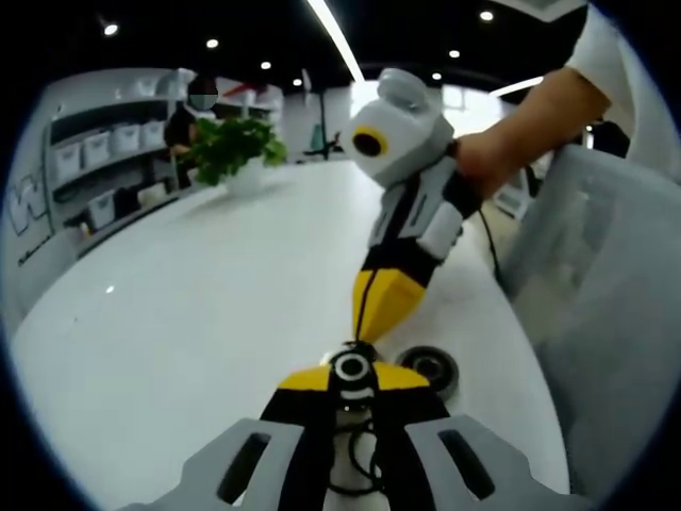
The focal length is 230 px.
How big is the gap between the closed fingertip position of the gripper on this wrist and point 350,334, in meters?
0.06

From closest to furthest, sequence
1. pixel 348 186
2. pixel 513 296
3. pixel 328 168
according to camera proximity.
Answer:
pixel 513 296 → pixel 348 186 → pixel 328 168

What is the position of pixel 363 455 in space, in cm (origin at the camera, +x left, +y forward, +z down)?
(-0.9, 9.0, 10.6)

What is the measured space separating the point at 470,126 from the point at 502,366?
5425 mm

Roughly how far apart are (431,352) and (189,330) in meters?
0.21

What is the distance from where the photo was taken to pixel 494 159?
143 mm

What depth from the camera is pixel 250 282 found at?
24.3 cm

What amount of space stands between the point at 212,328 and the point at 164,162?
302.4 centimetres

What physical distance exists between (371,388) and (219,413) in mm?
103

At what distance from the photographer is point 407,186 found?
0.550ft

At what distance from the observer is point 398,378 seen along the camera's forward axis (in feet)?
0.30

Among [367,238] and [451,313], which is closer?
[451,313]

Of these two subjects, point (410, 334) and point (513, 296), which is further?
point (513, 296)

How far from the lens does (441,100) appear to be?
3695 mm

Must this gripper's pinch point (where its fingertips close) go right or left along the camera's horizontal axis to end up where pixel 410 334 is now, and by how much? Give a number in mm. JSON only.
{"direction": "right", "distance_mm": 47}

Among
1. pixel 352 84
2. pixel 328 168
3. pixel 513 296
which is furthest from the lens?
pixel 352 84

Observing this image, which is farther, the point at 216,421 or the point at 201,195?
the point at 201,195

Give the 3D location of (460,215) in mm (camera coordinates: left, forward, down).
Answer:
(-73, 131, -30)

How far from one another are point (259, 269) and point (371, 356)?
19.2 centimetres

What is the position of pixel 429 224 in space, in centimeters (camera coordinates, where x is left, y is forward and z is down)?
(-5.0, 13.2, -2.3)

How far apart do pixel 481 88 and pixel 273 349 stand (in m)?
5.88

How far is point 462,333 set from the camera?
0.16m

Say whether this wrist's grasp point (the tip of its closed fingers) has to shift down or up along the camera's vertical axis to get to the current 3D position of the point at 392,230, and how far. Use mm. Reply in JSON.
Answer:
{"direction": "up", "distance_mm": 81}

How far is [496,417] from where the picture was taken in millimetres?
94

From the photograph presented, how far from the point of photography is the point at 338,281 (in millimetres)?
240

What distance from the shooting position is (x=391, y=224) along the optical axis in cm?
16.1

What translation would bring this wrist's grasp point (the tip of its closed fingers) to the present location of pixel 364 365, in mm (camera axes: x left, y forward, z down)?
(-6, 4, 1)
